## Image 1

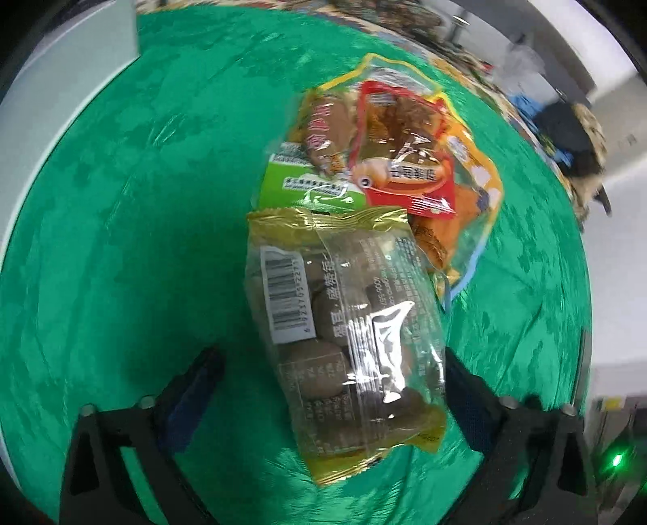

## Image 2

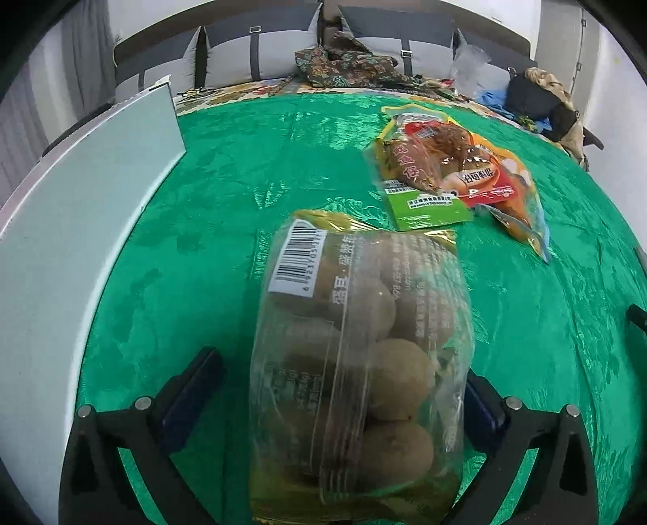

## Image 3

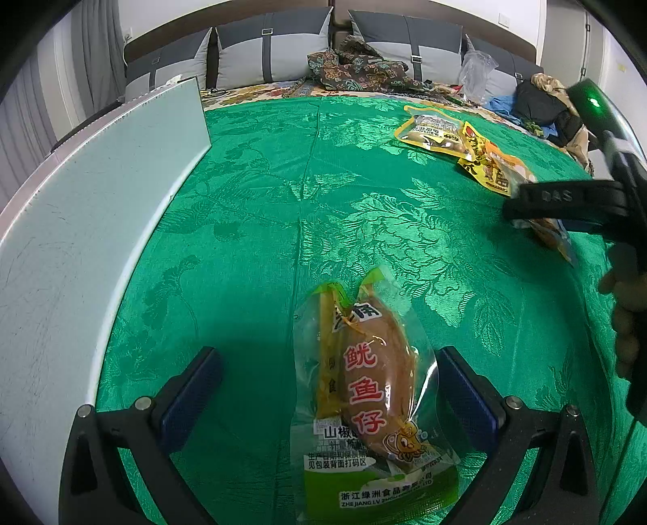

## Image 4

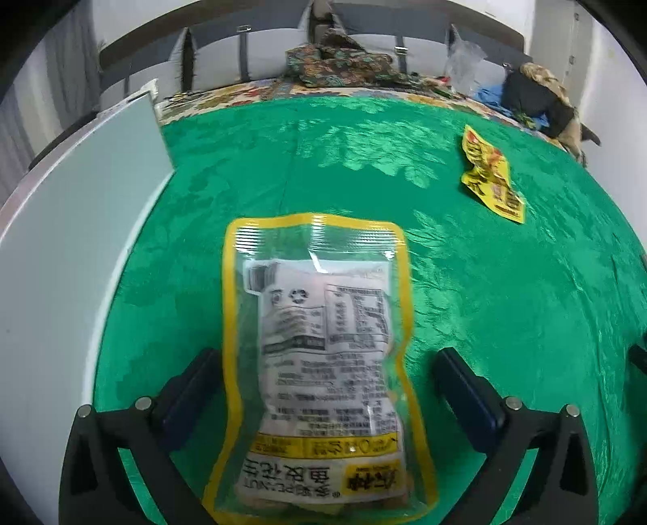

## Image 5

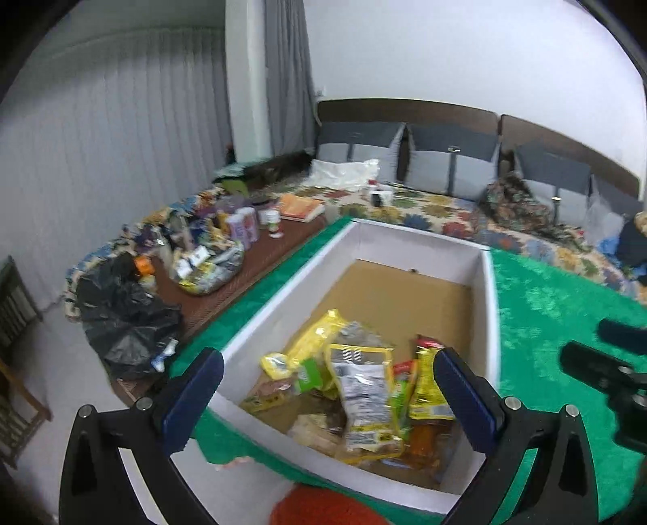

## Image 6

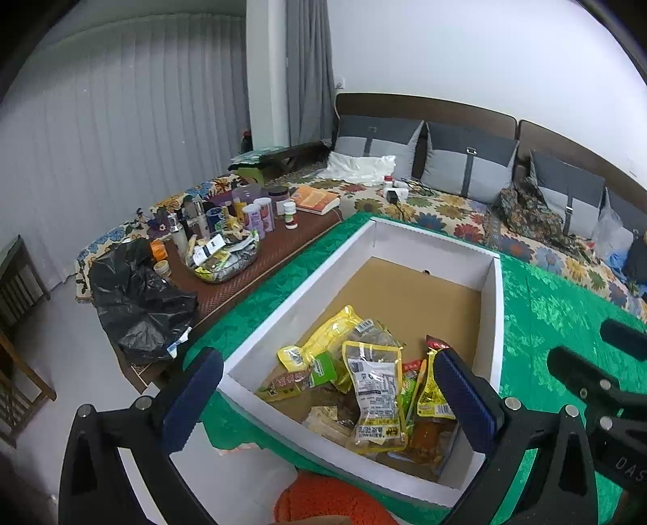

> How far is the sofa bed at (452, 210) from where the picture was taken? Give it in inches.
42.0 in.
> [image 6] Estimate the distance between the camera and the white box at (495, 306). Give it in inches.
13.2 in.
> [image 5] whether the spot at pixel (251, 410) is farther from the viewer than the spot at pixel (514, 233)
No.
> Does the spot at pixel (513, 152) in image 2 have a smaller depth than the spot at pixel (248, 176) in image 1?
No.
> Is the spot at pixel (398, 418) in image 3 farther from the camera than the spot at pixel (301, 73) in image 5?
No.
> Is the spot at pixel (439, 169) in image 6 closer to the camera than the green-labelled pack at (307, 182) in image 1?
No.
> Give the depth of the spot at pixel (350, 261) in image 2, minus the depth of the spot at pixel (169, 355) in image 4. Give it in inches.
-1.2 in.
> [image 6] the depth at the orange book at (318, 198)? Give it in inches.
42.5 in.
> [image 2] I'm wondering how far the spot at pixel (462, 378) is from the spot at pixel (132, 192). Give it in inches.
10.3 in.
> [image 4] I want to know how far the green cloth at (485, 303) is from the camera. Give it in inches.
5.1 in.
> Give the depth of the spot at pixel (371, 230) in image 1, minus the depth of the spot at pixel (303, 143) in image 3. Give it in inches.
-5.8 in.
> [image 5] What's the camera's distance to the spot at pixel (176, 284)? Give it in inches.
26.7 in.
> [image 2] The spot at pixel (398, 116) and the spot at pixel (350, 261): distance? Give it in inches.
10.3 in.
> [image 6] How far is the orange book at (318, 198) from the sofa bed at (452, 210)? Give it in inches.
25.5 in.
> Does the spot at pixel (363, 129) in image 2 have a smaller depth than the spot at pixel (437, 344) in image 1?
No.
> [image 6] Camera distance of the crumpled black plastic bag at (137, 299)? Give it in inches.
19.1 in.
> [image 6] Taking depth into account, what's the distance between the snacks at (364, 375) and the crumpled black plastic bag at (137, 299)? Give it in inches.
21.9 in.
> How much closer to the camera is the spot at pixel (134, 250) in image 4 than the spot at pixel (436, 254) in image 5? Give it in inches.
13.8 in.
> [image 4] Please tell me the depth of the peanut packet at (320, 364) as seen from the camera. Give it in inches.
3.6 in.
